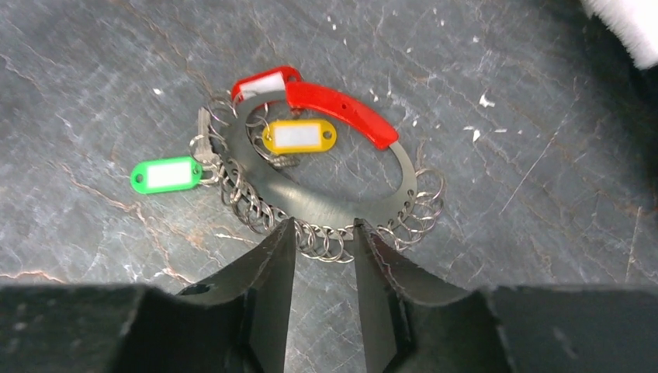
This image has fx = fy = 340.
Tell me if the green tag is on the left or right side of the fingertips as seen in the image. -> left
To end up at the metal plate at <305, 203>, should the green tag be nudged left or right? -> right
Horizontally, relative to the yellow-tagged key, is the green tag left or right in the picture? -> left
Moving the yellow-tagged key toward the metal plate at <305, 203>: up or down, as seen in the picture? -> down
